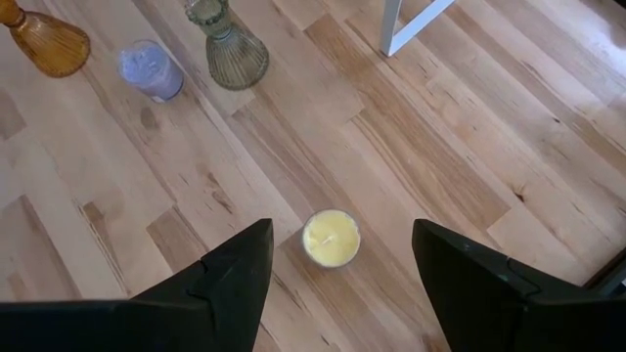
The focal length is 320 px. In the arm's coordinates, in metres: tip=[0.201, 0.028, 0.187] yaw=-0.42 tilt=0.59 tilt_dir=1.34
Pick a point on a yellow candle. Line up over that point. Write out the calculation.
Yellow candle: at (331, 238)
Spot straight below the gripper: (356, 241)
Error right in the picture: about -0.022 m
Error up in the picture: about 0.003 m
Picture right, in the arm's axes = (cos(yaw), sin(yaw)) = (cos(-0.42), sin(-0.42)) = (0.913, -0.408)
Picture up, in the arm's axes = (-sin(yaw), cos(yaw)) = (0.408, 0.913)
Move = error right * picture right + error up * picture up = -0.022 * (0.913, -0.408) + 0.003 * (0.408, 0.913) = (-0.019, 0.012) m
Target = tip + move = (0.201, 0.028) + (-0.019, 0.012) = (0.182, 0.040) m
Distance to move = sqrt((-0.019)^2 + 0.012^2) = 0.022 m
Lined up already (within 0.02 m)? 0.022 >= 0.02, so no
